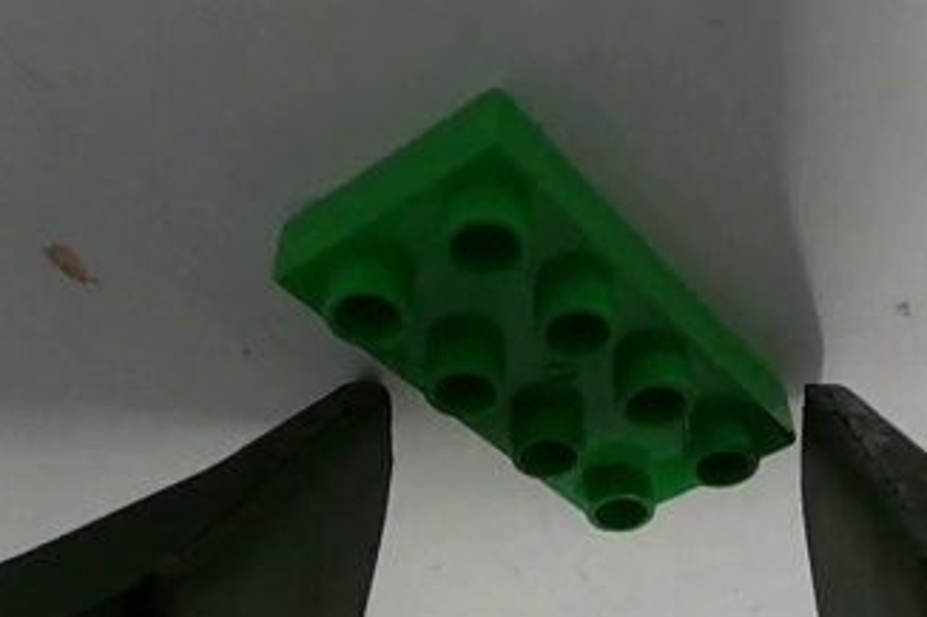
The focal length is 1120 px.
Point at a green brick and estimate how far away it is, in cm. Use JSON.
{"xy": [470, 263], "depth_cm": 11.7}
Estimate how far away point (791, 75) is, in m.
0.118
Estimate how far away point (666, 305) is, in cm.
13.1
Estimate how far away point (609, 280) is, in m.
0.126
